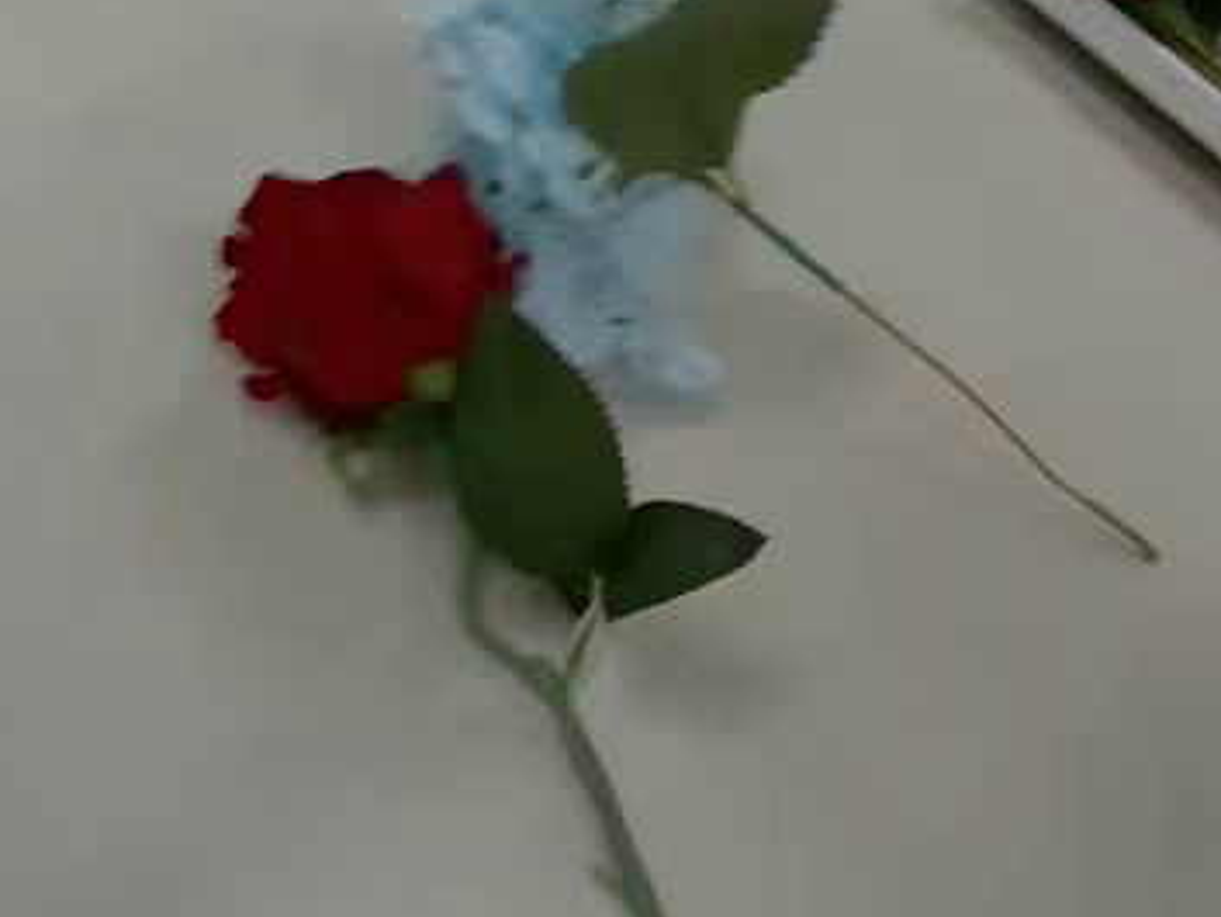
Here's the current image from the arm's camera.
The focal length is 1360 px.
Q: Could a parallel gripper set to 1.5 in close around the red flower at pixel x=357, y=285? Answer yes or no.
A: No.
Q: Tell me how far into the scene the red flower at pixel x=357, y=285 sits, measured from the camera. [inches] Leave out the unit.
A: 13.1
